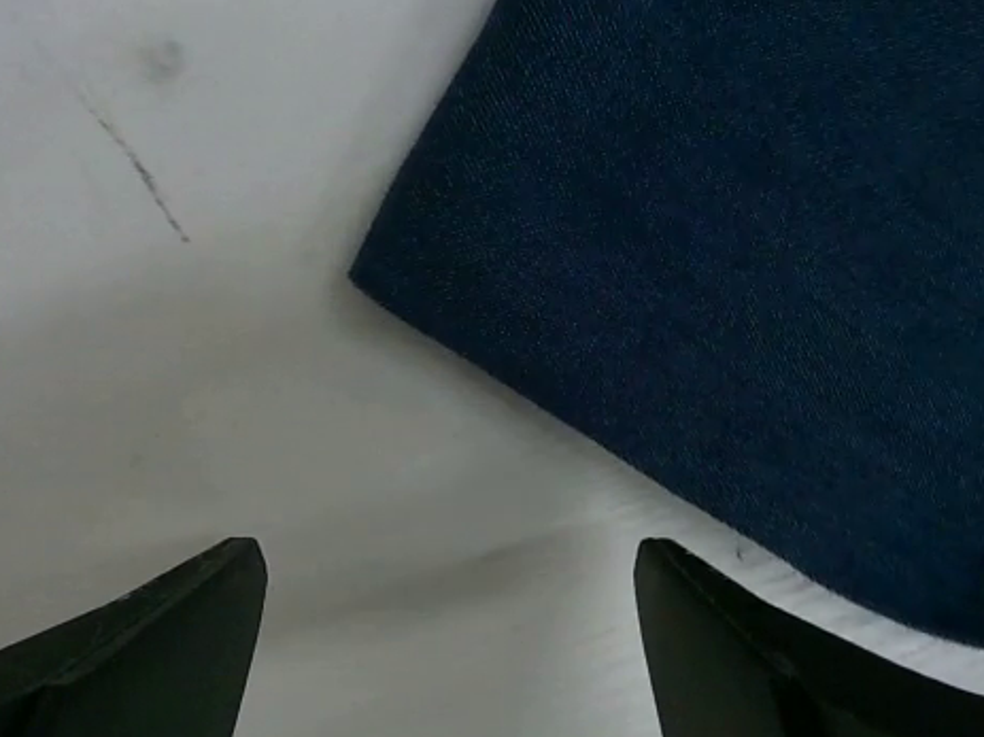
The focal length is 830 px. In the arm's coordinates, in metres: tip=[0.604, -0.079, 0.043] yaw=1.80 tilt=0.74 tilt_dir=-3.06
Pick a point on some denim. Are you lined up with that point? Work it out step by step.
Denim: at (800, 219)
Going straight down, the gripper lands at: (435, 532)
Error right in the picture ≈ 0.072 m
Error up in the picture ≈ 0.061 m
Picture right, in the arm's axes = (cos(yaw), sin(yaw)) = (cos(1.80), sin(1.80)) = (-0.227, 0.974)
Picture up, in the arm's axes = (-sin(yaw), cos(yaw)) = (-0.974, -0.227)
Move = error right · picture right + error up · picture up = 0.072 · (-0.227, 0.974) + 0.061 · (-0.974, -0.227) = (-0.076, 0.056) m
New position = tip + move = (0.604, -0.079) + (-0.076, 0.056) = (0.528, -0.023) m
Length of the move = √((-0.076)² + 0.056²) = 0.094 m
Lined up (within 0.02 m)? 0.094 ≥ 0.02, so no
